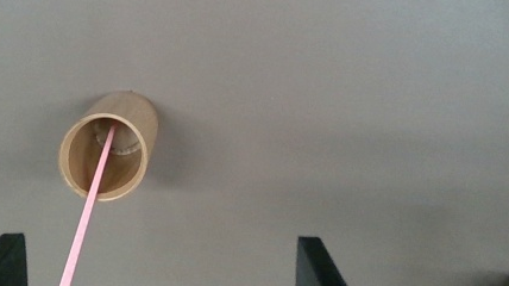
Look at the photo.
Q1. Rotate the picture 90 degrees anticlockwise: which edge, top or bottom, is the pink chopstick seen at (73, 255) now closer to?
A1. Bottom.

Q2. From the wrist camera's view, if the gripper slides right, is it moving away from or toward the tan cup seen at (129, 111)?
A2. Away from.

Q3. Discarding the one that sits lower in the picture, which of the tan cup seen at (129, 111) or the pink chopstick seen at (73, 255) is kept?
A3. The tan cup.

